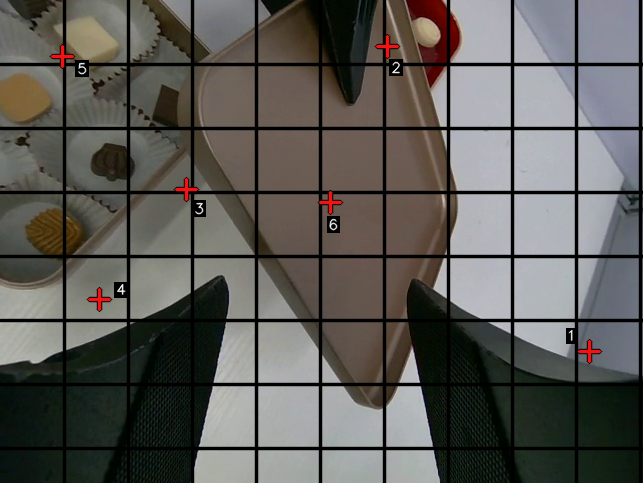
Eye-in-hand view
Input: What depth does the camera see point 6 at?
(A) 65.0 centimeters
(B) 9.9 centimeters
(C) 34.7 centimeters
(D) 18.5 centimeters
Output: D
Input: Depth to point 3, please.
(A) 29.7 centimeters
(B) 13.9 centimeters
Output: A
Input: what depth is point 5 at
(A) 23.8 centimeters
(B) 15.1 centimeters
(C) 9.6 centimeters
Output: A
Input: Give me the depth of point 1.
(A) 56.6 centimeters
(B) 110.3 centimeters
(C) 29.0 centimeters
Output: A
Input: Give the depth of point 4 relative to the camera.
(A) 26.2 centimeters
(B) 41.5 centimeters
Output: A
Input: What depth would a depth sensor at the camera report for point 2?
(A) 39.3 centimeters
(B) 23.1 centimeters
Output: B
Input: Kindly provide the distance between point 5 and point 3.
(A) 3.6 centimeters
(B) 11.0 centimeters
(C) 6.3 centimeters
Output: B
